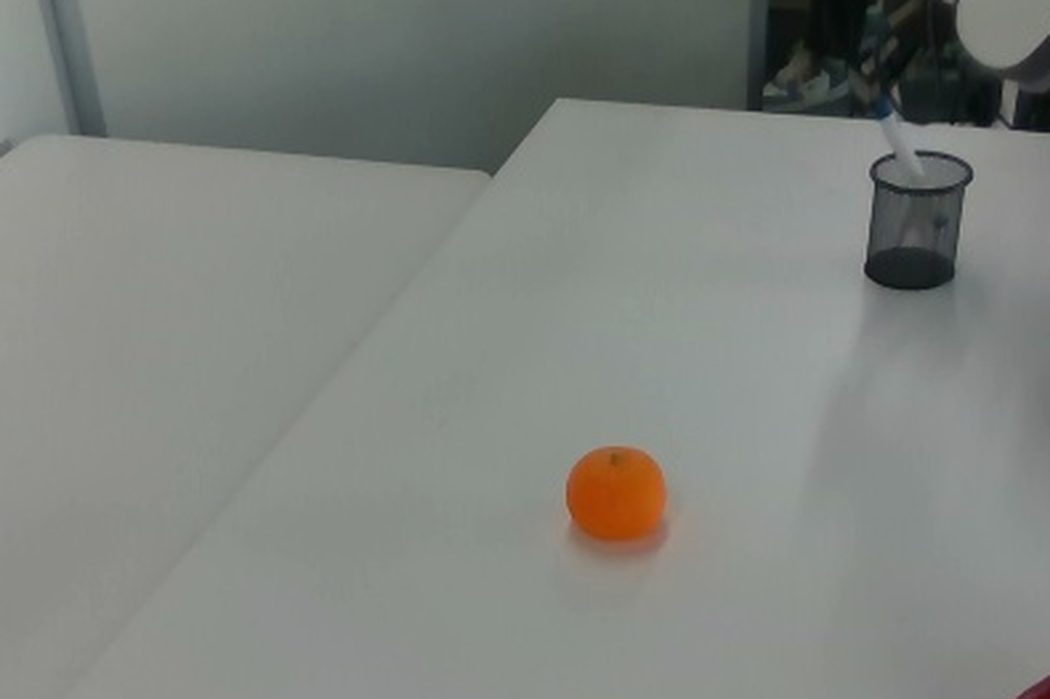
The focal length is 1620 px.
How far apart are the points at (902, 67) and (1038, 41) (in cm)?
26.6
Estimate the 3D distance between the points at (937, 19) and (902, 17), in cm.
3.1
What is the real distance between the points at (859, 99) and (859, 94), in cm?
0.8
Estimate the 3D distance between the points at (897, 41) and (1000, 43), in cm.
21.9
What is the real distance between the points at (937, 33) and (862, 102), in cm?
12.6
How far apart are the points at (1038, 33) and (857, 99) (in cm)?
33.2
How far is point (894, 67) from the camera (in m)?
1.393
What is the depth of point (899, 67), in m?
1.389
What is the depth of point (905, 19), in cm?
132.9
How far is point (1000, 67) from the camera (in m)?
1.161
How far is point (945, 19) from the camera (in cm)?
131.0
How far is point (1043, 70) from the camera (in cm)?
115.1
